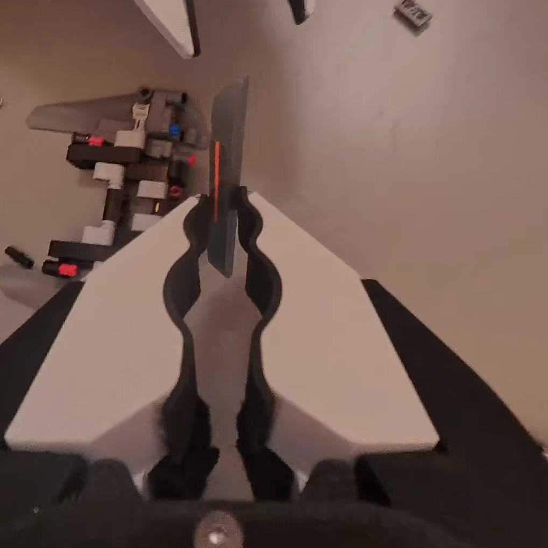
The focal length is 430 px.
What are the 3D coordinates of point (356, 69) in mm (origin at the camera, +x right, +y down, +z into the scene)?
(38, -98, 205)

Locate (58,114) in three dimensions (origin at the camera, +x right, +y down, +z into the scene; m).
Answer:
(-0.118, -0.088, 0.219)

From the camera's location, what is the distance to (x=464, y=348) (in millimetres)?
194

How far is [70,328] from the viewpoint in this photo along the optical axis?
7.9cm

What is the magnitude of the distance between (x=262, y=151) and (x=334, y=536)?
0.178m

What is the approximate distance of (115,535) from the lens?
50mm

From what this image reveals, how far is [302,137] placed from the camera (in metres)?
0.206

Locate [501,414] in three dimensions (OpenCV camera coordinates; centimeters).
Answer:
(3.5, 2.1, 7.4)

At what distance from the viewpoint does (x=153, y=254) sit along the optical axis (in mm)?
99

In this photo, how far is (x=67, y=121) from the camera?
21.8cm

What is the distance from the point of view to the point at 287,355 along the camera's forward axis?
79 mm

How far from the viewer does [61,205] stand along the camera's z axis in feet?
0.711

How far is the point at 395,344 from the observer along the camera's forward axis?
0.084 meters
